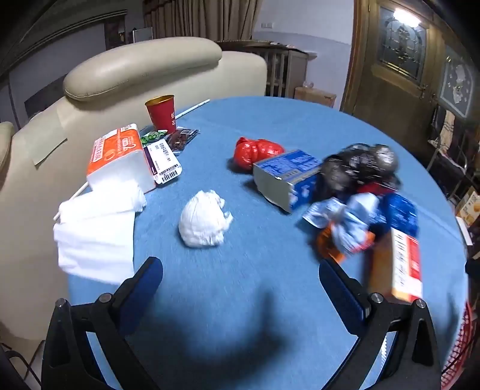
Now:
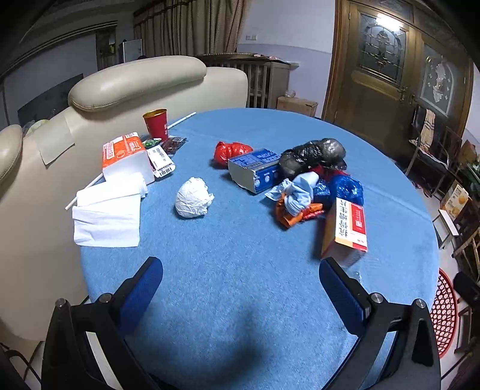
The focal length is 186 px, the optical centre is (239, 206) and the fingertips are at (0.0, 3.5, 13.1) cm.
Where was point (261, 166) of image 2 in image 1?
[299, 177]
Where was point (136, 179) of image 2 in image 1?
[129, 190]
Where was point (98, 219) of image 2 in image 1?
[83, 243]
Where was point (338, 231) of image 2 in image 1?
[395, 279]
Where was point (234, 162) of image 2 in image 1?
[263, 169]
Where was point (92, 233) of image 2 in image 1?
[78, 260]
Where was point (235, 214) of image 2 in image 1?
[263, 245]
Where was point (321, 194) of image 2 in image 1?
[375, 221]
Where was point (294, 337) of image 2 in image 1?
out of view
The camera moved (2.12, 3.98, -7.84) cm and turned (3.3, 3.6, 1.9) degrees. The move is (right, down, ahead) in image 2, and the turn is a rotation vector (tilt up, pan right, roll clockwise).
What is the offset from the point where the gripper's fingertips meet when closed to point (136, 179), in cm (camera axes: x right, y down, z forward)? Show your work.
Match in image 1: (129, 190)
Lens distortion: too large to triangulate
Depth by eye ≈ 26.6 cm
Right of the camera ≈ -16.6 cm
Down from the camera ≈ -4.3 cm
Offset = (right, down, depth) - fingertips = (-16.6, -4.3, 26.6) - (0.0, 3.5, 13.1) = (-16.6, -7.8, 13.5) cm
Between the fingers? no
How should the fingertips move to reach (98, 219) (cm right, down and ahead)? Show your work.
Match in image 1: (83, 243)
Lens distortion: too large to triangulate
Depth by eye ≈ 22.1 cm
Right of the camera ≈ -21.3 cm
Down from the camera ≈ 2.0 cm
Offset = (right, down, depth) - fingertips = (-21.3, 2.0, 22.1) - (0.0, 3.5, 13.1) = (-21.3, -1.5, 9.0) cm
Between the fingers? no
